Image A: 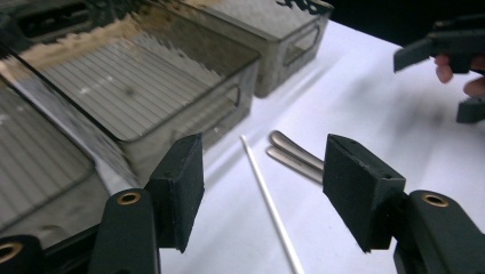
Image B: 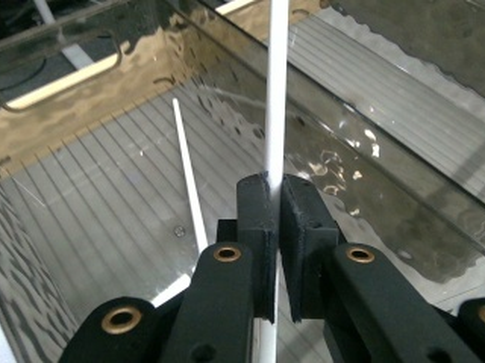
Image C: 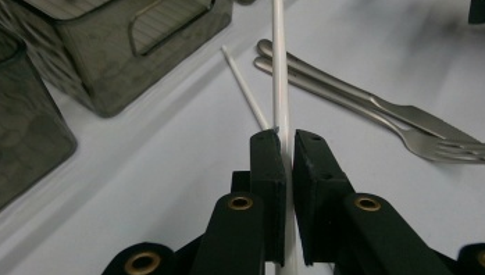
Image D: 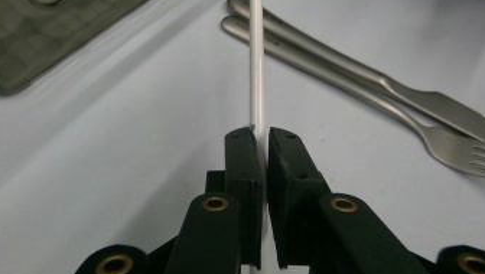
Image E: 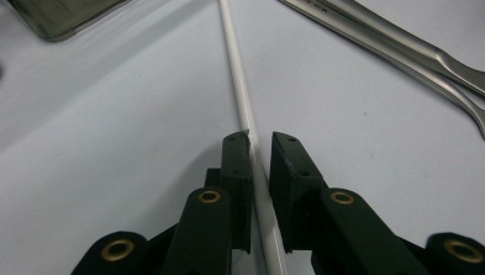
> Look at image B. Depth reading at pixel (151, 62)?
10.3 inches
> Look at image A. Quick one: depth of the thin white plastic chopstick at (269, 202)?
8.7 inches
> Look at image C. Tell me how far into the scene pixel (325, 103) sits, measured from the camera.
9.3 inches
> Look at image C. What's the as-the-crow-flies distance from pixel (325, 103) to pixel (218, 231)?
7.6 inches
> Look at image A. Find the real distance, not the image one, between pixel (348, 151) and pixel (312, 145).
7.4 inches
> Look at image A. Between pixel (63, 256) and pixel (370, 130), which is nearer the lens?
pixel (63, 256)
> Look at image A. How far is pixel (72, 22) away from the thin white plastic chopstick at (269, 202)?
13.2 inches
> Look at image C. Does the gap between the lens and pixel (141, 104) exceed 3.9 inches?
yep
